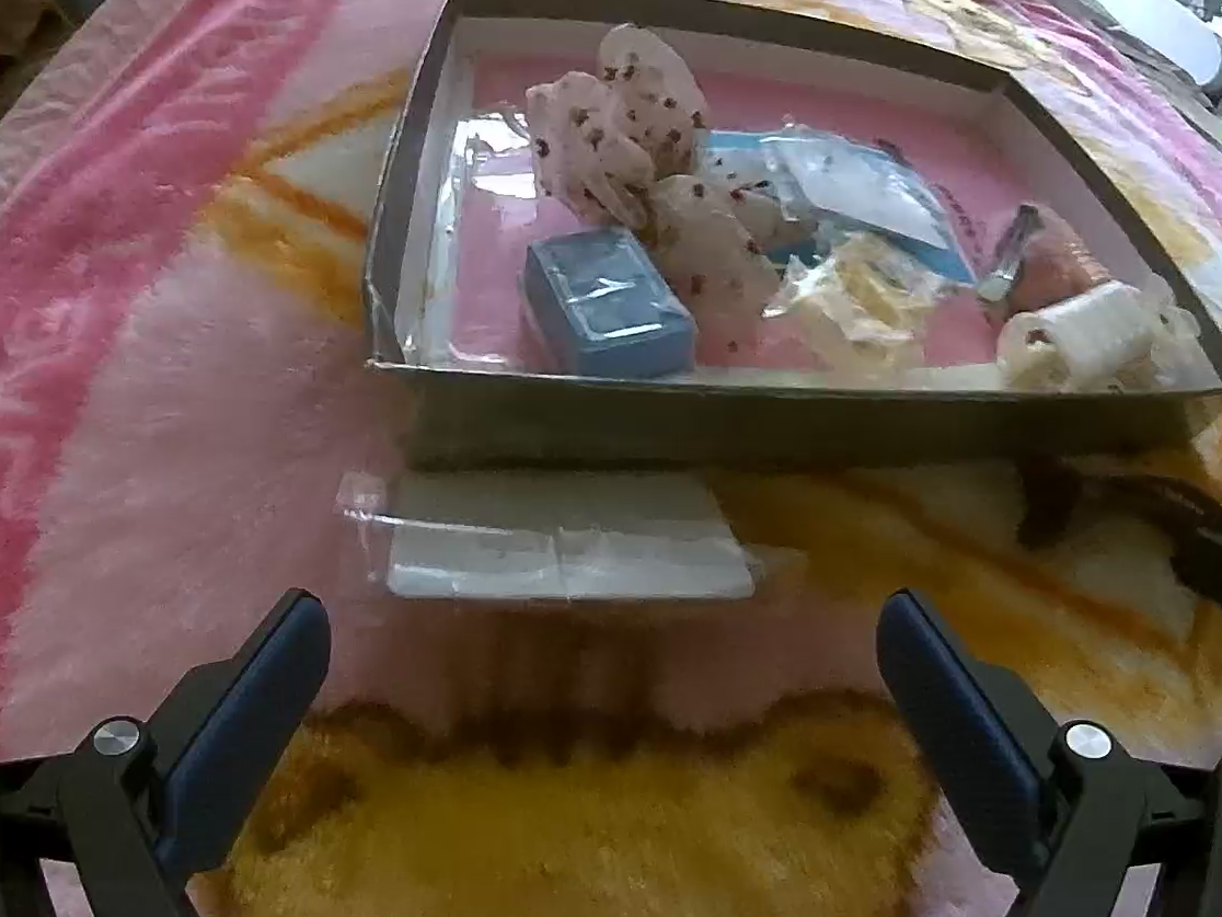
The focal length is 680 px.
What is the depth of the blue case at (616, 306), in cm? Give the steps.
Physical size ≈ 3.5 cm
Endpoints: (533, 323), (675, 295)
Size in the image = √((675 - 533)² + (323 - 295)²) = 145 px
Depth = focal length × physical size / size in the image = 680 × 3.5 / 145 = 16.4 cm
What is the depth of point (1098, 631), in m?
0.145
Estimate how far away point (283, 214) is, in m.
0.209
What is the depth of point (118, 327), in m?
0.174
